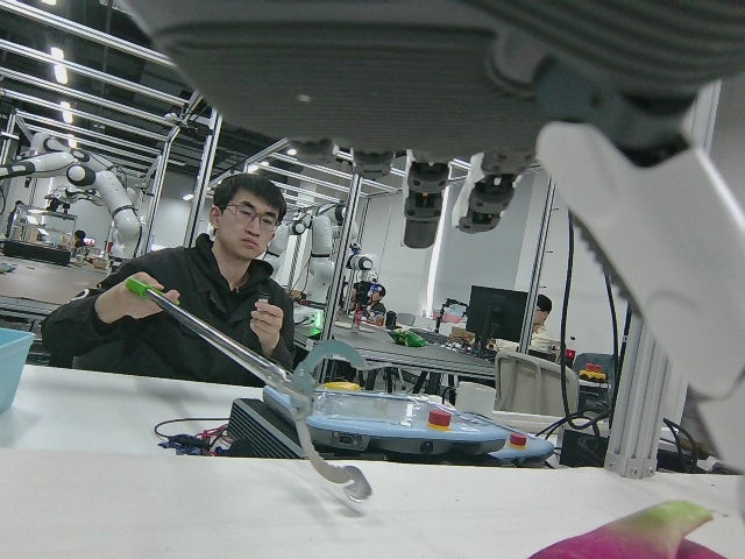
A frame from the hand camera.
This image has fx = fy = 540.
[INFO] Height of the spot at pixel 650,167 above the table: 206 millimeters
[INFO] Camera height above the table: 182 millimeters
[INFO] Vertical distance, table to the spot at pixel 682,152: 208 millimeters
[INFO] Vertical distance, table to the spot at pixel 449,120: 212 millimeters
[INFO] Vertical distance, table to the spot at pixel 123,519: 0 millimeters
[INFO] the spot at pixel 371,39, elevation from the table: 216 millimeters
